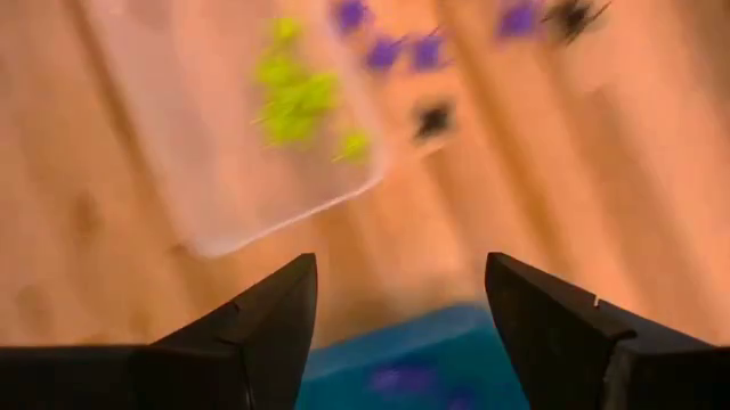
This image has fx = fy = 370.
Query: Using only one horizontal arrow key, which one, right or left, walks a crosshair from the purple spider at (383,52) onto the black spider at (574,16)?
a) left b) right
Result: b
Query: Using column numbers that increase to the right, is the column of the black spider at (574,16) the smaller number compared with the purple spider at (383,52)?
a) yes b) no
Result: b
